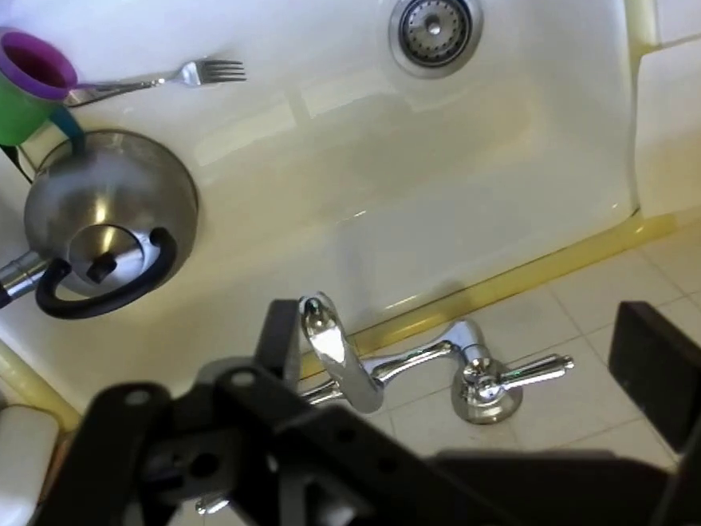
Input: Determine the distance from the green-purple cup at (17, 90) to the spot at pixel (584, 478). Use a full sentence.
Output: The Euclidean distance from the green-purple cup at (17, 90) to the spot at pixel (584, 478) measures 64.7 centimeters.
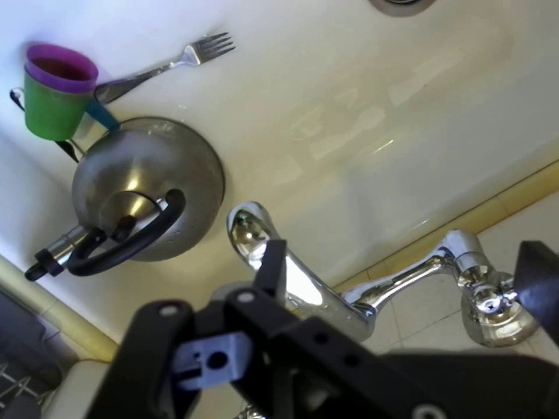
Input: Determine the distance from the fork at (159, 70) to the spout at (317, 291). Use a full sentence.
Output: The Euclidean distance from the fork at (159, 70) to the spout at (317, 291) measures 42.4 centimeters.
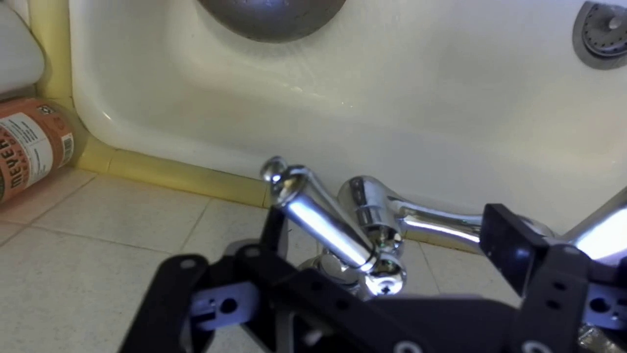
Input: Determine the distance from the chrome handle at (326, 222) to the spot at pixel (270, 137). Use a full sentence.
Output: The Euclidean distance from the chrome handle at (326, 222) to the spot at pixel (270, 137) measures 29.7 centimeters.
